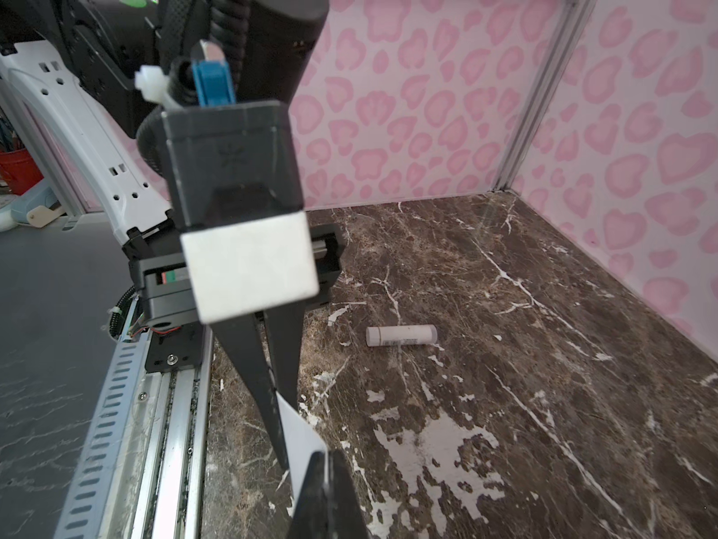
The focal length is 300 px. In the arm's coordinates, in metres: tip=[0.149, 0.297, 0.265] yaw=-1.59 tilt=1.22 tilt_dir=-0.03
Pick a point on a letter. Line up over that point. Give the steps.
Letter: at (300, 434)
Where the gripper would land: (317, 532)
Gap right in the picture ≈ -0.008 m
Gap up in the picture ≈ 0.014 m
Picture right, in the arm's axes = (cos(yaw), sin(yaw)) = (cos(-1.59), sin(-1.59)) = (-0.019, -1.000)
Picture up, in the arm's axes = (-sin(yaw), cos(yaw)) = (1.000, -0.019)
Move = gap right × picture right + gap up × picture up = -0.008 × (-0.019, -1.000) + 0.014 × (1.000, -0.019) = (0.014, 0.008) m
New position = tip + move = (0.149, 0.297) + (0.014, 0.008) = (0.163, 0.305) m
Length of the move = √(0.014² + 0.008²) = 0.016 m
Already lined up (within 0.02 m)? 0.016 < 0.02, so yes
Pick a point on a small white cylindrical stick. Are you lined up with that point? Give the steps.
Small white cylindrical stick: at (401, 336)
Where the gripper would land: (317, 532)
Gap right in the picture ≈ 0.116 m
Gap up in the picture ≈ 0.198 m
Picture right, in the arm's axes = (cos(yaw), sin(yaw)) = (cos(-1.59), sin(-1.59)) = (-0.019, -1.000)
Picture up, in the arm's axes = (-sin(yaw), cos(yaw)) = (1.000, -0.019)
Move = gap right × picture right + gap up × picture up = 0.116 × (-0.019, -1.000) + 0.198 × (1.000, -0.019) = (0.196, -0.120) m
New position = tip + move = (0.149, 0.297) + (0.196, -0.120) = (0.345, 0.177) m
Length of the move = √(0.196² + (-0.120)²) = 0.230 m
Lined up (within 0.02 m)? 0.230 ≥ 0.02, so no
